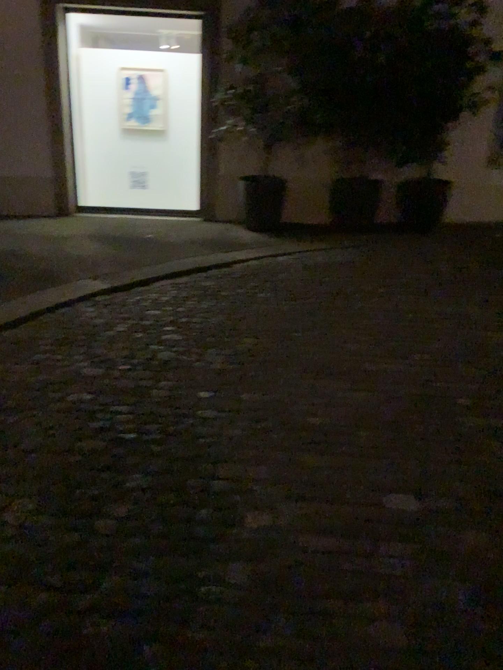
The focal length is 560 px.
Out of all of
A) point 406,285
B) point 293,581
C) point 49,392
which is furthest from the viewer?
point 406,285

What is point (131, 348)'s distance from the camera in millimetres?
3279

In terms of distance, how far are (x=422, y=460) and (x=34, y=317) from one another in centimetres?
265

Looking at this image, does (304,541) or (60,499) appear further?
(60,499)

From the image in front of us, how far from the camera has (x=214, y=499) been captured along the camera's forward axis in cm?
203

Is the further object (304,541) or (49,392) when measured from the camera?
(49,392)

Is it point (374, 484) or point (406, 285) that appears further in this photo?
point (406, 285)

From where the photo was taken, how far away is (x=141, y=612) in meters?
1.58

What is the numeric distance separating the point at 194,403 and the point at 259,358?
1.97 feet

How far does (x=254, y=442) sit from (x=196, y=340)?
45.5 inches

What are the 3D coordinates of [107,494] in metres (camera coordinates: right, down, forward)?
(-0.53, 0.62, 2.05)

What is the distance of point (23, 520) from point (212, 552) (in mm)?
682

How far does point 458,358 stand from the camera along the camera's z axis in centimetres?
316

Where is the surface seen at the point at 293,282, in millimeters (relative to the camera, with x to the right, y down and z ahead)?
(352, -369, 4559)

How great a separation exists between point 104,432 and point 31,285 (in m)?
2.23

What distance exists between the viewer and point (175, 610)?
158cm

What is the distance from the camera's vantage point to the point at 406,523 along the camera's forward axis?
6.26ft

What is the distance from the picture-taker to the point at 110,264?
193 inches

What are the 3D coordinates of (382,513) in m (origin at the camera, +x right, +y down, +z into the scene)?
(0.46, 0.65, 1.96)

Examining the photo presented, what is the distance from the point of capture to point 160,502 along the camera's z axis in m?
2.02

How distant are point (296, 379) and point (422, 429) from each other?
71 cm

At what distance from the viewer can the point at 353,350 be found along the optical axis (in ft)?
10.7

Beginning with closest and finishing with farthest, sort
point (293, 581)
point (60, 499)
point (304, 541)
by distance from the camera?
point (293, 581) < point (304, 541) < point (60, 499)
